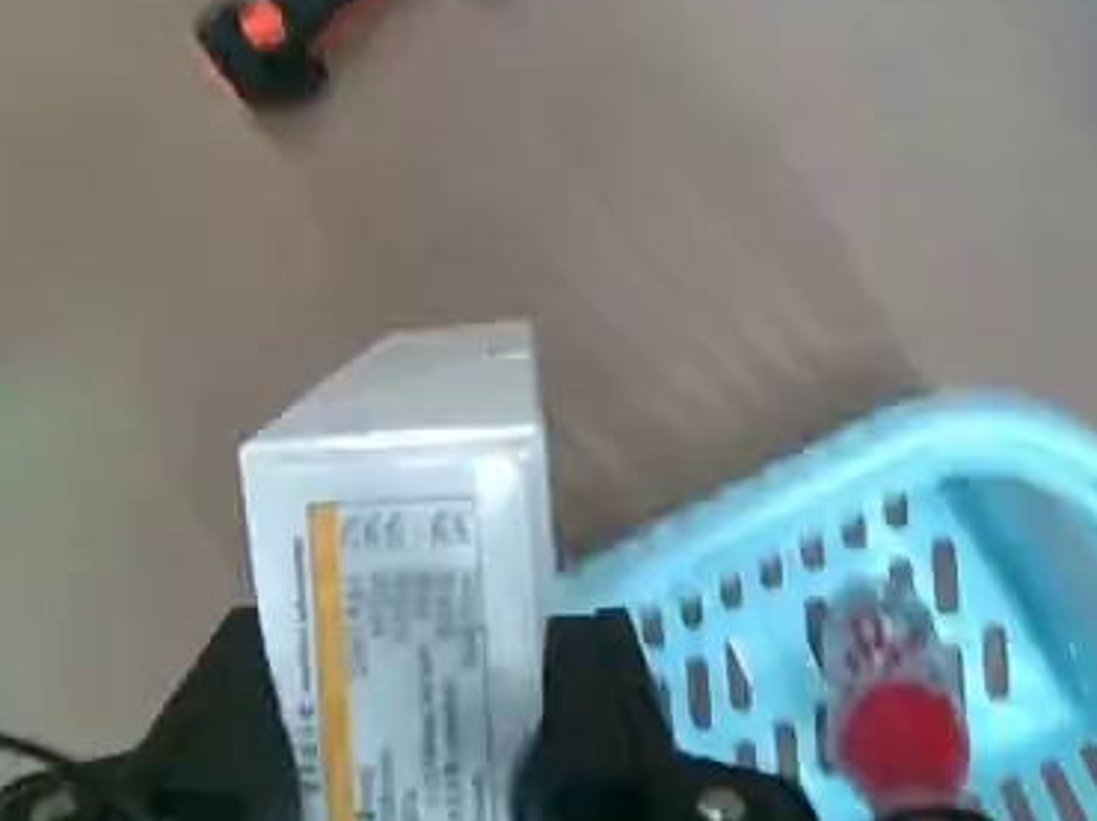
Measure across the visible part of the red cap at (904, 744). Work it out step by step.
Actual size ≈ 4.6 cm
Edges: (837, 751), (967, 738)
Apparent size = sqrt((967 - 837)^2 + (751 - 738)^2) = 131 px
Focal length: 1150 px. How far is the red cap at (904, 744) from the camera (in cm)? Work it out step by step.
Distance from the camera = focal length * actual size / apparent size = 1150 * 4.6 / 131 = 40.4 cm
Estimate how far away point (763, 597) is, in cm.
55.2
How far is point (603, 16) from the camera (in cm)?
53.8
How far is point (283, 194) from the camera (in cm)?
58.4
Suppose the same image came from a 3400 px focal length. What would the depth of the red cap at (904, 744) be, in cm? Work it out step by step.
Distance from the camera = focal length * actual size / apparent size = 3400 * 4.6 / 131 = 119.4 cm
